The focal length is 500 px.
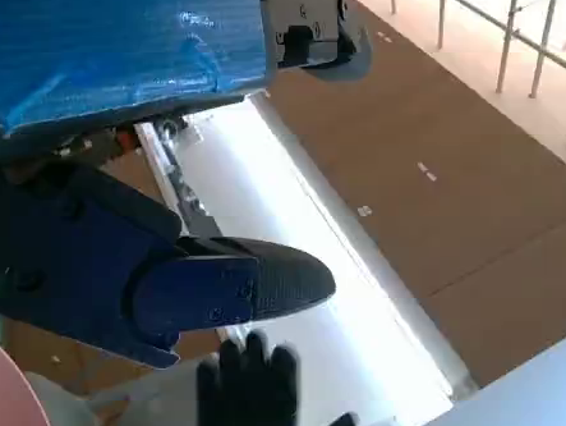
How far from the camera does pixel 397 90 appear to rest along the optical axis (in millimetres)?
2811

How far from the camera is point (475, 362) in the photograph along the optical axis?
73.80 inches

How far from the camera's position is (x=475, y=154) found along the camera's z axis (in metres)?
2.45

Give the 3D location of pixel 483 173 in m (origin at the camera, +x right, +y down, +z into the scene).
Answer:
(0.949, -0.189, 2.373)

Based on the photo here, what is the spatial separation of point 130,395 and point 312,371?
0.73 m

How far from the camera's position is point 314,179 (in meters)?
2.56

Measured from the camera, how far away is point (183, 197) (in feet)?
8.34

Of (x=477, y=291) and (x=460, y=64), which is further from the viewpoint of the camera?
(x=460, y=64)

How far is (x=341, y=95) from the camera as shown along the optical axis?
285.5 cm

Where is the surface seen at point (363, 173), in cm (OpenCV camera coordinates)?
(39.9, -19.9, 249.2)

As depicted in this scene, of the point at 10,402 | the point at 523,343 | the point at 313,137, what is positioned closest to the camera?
the point at 10,402

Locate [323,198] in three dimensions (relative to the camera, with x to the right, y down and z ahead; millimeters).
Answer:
(201, -72, 2483)

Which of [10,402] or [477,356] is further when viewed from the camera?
[477,356]

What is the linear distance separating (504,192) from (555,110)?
29.78 inches

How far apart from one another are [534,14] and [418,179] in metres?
1.21

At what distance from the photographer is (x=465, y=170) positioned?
2.40 metres

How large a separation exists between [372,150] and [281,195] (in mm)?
521

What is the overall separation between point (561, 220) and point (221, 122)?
1.84 metres

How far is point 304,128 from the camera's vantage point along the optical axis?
2.74 meters

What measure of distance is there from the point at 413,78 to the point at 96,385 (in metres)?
2.24

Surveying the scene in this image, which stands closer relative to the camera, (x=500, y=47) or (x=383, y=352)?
(x=383, y=352)

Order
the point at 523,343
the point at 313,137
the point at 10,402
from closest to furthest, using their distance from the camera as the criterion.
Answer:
the point at 10,402, the point at 523,343, the point at 313,137

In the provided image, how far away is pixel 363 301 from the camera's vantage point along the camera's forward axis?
2149 mm
